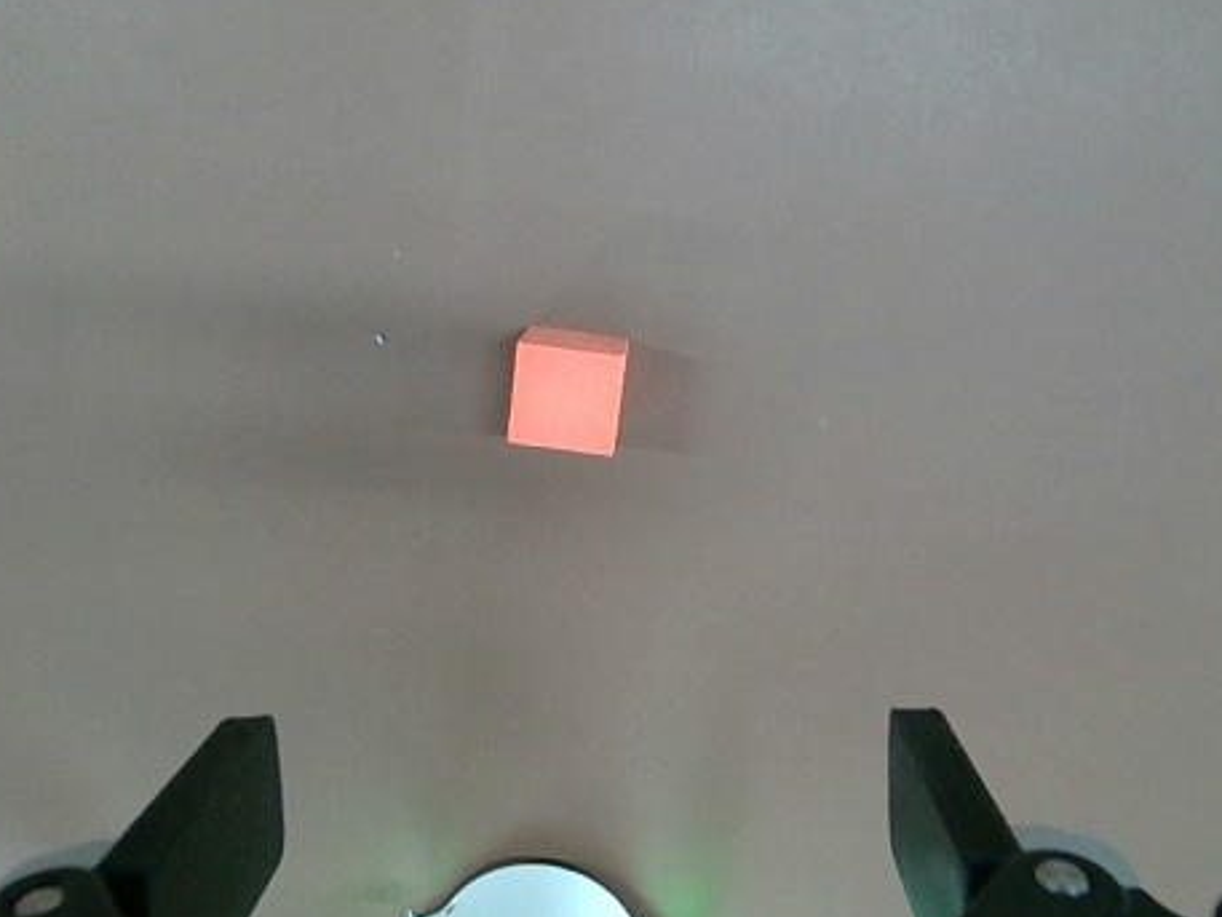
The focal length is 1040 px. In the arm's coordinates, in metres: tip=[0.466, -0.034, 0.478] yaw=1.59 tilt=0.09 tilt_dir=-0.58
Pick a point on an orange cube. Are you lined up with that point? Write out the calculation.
Orange cube: at (568, 391)
Where the gripper would land: (665, 305)
Offset right in the picture ~ -0.055 m
Offset up in the picture ~ -0.041 m
Picture right, in the arm's axes = (cos(yaw), sin(yaw)) = (cos(1.59), sin(1.59)) = (-0.019, 1.000)
Picture up, in the arm's axes = (-sin(yaw), cos(yaw)) = (-1.000, -0.019)
Move = offset right * picture right + offset up * picture up = -0.055 * (-0.019, 1.000) + (-0.041) * (-1.000, -0.019) = (0.042, -0.054) m
Goal = tip + move = (0.466, -0.034) + (0.042, -0.054) = (0.508, -0.088) m
Distance to move = sqrt(0.042**2 + (-0.054)**2) = 0.068 m
Lined up (within 0.02 m)? 0.068 >= 0.02, so no
